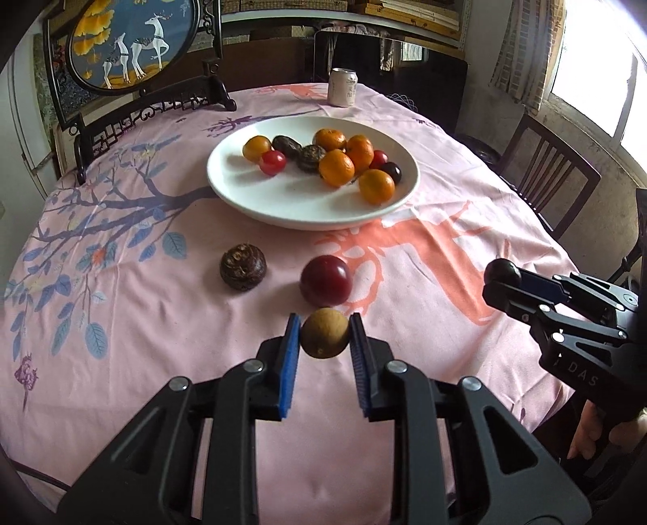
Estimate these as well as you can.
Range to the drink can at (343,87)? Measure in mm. 458 mm
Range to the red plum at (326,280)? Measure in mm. 175 mm
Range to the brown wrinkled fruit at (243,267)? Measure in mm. 187 mm
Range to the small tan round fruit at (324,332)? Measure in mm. 105 mm
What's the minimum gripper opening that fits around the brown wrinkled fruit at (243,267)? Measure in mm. 40 mm
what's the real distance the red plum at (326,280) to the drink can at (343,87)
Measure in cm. 48.5 cm
